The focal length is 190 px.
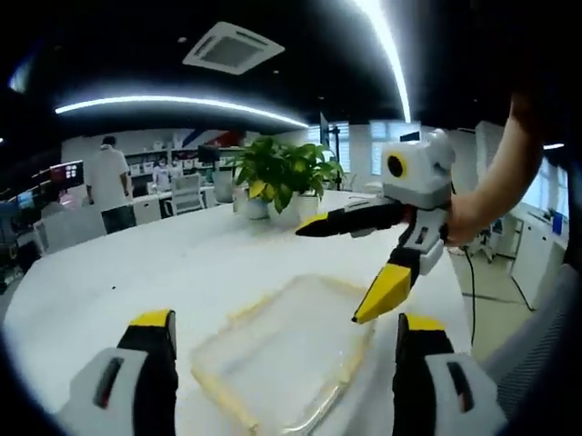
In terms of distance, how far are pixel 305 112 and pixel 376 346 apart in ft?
17.79

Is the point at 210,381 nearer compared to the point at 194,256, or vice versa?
the point at 210,381

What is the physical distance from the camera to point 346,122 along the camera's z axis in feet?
16.56

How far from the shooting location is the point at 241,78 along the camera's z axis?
2.55 m

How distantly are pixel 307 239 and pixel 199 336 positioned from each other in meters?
0.41

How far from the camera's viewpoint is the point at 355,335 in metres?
0.21

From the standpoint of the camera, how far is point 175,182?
2.41 meters

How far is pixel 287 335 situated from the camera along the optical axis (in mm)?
218

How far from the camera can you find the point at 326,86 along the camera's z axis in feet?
9.86

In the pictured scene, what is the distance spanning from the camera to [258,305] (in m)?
0.28

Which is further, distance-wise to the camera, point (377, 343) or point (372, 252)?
point (372, 252)

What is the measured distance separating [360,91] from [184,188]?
3.86 metres

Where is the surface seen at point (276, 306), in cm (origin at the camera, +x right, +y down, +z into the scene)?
(-1.5, 12.4, 27.8)

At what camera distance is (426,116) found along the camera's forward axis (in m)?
3.44

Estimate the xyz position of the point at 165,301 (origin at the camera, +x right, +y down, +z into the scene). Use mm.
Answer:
(-213, 131, 268)

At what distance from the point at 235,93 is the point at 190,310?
162.50 inches

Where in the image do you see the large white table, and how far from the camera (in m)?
(136, 282), 0.309 m

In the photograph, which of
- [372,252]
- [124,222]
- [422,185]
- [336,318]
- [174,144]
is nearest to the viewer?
[422,185]
